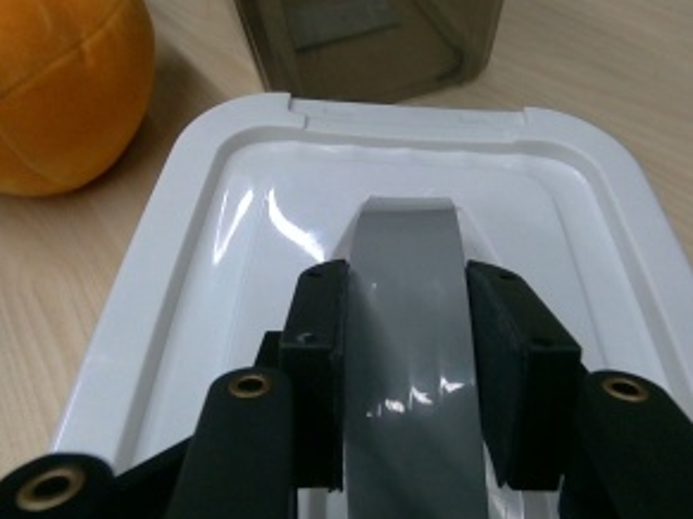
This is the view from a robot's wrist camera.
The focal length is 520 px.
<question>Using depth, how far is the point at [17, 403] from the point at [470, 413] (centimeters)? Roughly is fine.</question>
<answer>19 cm.</answer>
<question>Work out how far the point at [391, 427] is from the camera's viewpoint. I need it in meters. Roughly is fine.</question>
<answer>0.08 m.</answer>
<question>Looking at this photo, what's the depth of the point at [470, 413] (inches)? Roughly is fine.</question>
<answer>3 in.</answer>
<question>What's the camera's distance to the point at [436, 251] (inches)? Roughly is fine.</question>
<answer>4 in.</answer>
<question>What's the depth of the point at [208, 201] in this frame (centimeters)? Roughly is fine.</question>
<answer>20 cm.</answer>
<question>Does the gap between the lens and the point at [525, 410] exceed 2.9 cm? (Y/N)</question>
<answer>Y.</answer>
